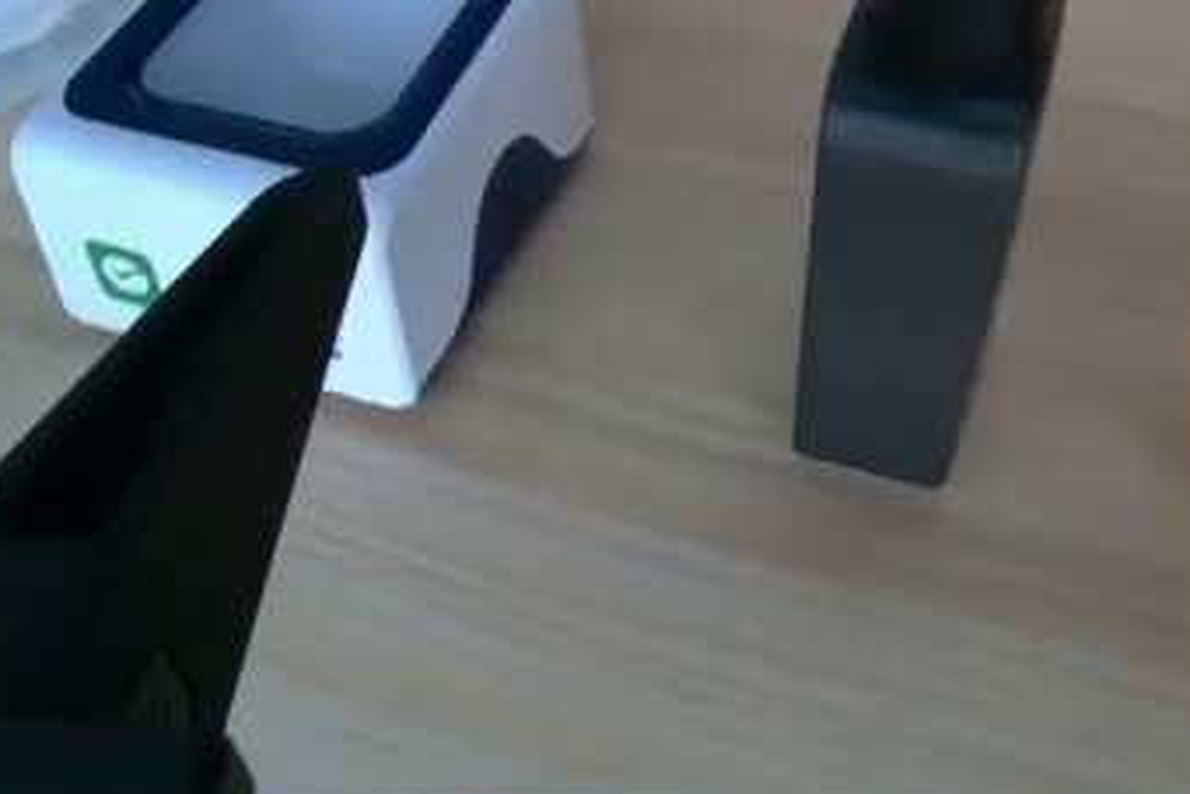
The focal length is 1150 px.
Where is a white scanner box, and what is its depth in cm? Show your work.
Position in the image: (351, 40)
Edge pixels: (92, 60), (557, 191)
Size in pixels = sqrt((557 - 92)**2 + (191 - 60)**2) = 483 px
Physical size ~ 11.2 cm
Distance from the camera = focal length * physical size / size in pixels = 1150 * 11.2 / 483 = 26.7 cm
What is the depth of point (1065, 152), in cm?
33.2
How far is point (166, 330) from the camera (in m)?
0.089
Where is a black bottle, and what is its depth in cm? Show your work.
Position in the image: (939, 68)
Edge pixels: (827, 103), (1031, 151)
Size in pixels = sqrt((1031 - 827)**2 + (151 - 103)**2) = 210 px
Physical size ~ 3.3 cm
Distance from the camera = focal length * physical size / size in pixels = 1150 * 3.3 / 210 = 18.1 cm
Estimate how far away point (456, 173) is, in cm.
25.4
